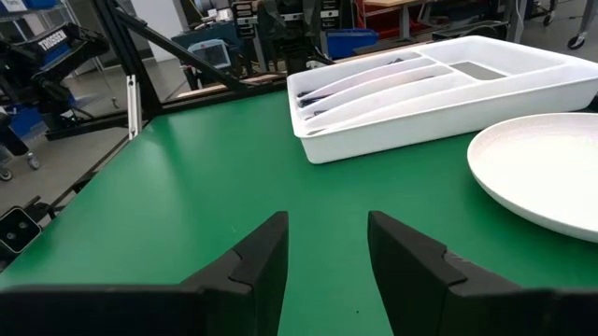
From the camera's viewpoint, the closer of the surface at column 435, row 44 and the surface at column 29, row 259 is the surface at column 29, row 259.
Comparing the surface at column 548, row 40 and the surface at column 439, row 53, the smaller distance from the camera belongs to the surface at column 439, row 53.
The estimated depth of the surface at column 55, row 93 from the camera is 0.701 metres.
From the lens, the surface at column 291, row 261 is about 0.267 metres away.
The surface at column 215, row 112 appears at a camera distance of 0.652 metres.
